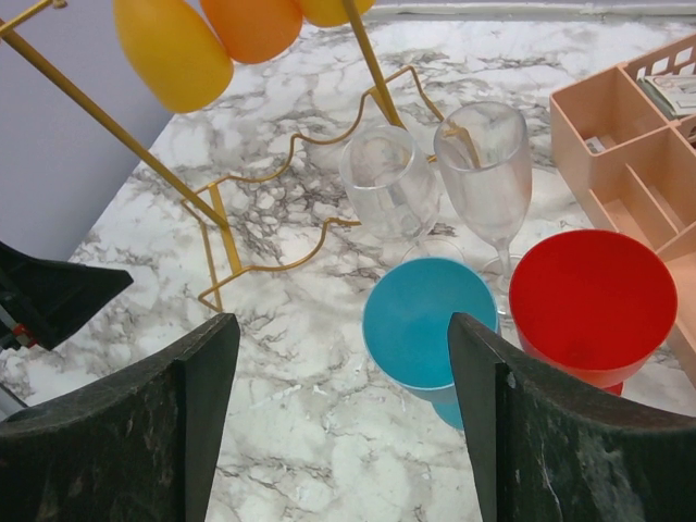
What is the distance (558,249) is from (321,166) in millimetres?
390

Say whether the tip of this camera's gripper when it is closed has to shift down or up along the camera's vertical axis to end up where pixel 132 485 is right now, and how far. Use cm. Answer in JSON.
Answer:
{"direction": "down", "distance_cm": 1.9}

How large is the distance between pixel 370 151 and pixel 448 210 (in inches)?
7.21

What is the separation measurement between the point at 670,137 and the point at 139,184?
69.2 cm

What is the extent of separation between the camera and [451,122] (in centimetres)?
28.9

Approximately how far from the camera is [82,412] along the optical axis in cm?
7.5

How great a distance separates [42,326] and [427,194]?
11.63 inches

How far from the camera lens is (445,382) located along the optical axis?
360 mm

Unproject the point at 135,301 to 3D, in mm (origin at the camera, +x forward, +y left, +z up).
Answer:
(621, 277, -53)

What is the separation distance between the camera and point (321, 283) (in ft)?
1.720

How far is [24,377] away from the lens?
0.632 metres

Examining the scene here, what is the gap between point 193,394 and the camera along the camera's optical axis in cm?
10.9

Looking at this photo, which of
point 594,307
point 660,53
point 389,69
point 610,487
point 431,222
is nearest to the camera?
point 610,487

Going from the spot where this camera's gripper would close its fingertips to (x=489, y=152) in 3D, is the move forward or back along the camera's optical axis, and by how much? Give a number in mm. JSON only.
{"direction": "forward", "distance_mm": 146}

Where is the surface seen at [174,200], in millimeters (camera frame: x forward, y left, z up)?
(690, 251, 87)

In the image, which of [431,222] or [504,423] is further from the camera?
[431,222]

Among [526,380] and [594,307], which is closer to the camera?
[526,380]

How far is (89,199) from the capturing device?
77.1cm

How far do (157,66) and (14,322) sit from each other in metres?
0.235

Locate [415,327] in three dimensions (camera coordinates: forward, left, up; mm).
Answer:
(343, -50, -49)

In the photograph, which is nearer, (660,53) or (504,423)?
(504,423)

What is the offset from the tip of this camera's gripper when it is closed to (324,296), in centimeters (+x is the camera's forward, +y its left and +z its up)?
(36.5, 2.4, -1.9)

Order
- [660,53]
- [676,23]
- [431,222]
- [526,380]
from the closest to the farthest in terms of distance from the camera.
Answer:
1. [526,380]
2. [431,222]
3. [660,53]
4. [676,23]

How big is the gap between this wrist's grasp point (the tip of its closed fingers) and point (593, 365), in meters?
0.163

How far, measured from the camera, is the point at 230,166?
2.231 ft

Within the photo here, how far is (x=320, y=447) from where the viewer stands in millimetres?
437
